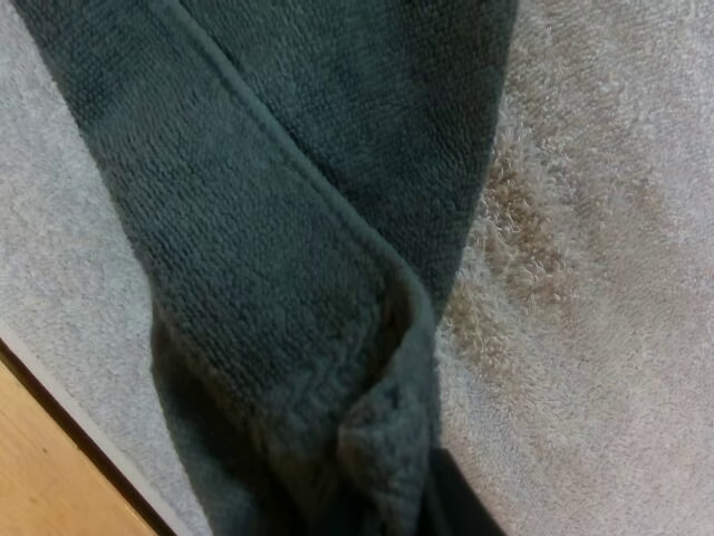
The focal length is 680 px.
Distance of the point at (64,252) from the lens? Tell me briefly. The camera is 30.5 cm from the point at (64,252).
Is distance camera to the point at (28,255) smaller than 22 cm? No.
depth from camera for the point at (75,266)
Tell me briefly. It's about 30.8 cm away.
